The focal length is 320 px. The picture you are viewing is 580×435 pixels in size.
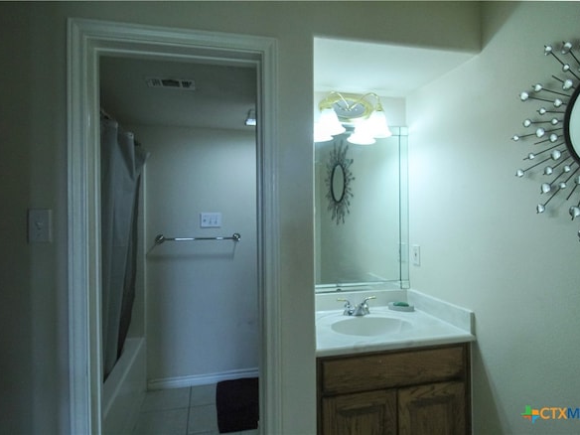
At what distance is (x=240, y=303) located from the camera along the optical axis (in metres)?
2.59

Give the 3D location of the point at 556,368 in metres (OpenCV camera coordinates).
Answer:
(0.93, 0.53, 1.10)

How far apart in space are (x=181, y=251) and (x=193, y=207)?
36 cm

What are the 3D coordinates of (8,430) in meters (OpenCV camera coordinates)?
(-0.97, 0.74, 1.09)

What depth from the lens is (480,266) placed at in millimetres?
1402

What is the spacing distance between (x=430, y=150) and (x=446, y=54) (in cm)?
48

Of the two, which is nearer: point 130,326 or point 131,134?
point 131,134

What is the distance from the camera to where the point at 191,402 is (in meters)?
2.28

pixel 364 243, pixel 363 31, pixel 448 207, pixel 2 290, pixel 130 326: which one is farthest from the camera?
pixel 130 326

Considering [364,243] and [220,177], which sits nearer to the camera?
[364,243]

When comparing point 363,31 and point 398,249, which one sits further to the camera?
point 398,249

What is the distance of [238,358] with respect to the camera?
2.61 metres

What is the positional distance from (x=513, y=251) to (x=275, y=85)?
1135 millimetres

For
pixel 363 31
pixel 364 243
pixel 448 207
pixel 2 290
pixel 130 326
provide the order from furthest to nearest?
pixel 130 326 → pixel 364 243 → pixel 448 207 → pixel 363 31 → pixel 2 290

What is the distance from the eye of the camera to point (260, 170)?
1225 mm

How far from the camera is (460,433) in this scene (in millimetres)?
1443

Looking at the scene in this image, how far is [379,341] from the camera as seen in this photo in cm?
135

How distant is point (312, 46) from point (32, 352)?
4.97 feet

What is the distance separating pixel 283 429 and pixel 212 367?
60.4 inches

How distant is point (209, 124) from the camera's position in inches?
94.3

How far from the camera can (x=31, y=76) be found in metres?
1.08

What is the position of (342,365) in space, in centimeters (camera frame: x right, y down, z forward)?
(22, 62, 132)

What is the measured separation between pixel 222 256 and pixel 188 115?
1.09 meters
